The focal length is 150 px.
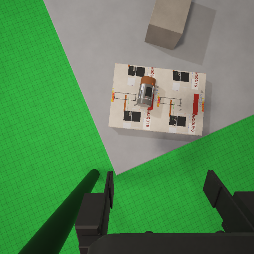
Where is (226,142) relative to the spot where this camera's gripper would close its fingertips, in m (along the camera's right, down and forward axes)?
(0.821, 0.087, 1.145)

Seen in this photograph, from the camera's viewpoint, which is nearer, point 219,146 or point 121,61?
point 121,61

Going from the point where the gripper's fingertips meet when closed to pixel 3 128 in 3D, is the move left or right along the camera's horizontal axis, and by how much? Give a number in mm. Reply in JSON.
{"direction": "left", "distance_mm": 1023}

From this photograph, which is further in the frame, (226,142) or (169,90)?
(226,142)

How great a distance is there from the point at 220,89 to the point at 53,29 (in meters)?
1.442

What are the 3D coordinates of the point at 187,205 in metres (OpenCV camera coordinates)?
(0.502, 0.647, 1.228)

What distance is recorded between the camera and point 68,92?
1.242 metres

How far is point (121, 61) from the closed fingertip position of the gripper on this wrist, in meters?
0.328

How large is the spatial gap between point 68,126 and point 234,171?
143.7 centimetres

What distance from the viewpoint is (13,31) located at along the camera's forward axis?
4.113 ft

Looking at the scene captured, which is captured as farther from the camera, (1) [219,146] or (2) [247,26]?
(1) [219,146]

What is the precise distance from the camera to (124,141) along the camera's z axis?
0.366 meters

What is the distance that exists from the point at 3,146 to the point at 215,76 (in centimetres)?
148.9

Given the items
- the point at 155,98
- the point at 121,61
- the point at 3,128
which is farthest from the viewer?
the point at 3,128

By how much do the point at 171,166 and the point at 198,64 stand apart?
100.5 centimetres

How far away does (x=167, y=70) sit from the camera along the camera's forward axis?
0.357 meters

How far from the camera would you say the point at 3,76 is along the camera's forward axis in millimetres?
1227

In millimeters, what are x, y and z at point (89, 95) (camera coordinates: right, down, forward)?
(-94, -78, 369)

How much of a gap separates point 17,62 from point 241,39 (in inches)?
59.31

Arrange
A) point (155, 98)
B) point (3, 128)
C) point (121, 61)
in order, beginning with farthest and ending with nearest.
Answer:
point (3, 128) > point (121, 61) > point (155, 98)

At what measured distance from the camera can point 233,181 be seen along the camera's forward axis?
1.256 metres

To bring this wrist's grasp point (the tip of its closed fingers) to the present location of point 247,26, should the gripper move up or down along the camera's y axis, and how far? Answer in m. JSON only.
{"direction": "up", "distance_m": 0.314}

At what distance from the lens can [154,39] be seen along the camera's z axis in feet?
1.194

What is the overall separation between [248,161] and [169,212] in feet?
2.611

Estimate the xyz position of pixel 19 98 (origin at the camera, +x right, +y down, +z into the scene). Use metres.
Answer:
(-0.878, -0.236, 1.223)

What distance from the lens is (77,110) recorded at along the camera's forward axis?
1.236 metres

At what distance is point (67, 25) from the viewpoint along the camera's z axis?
0.377 m
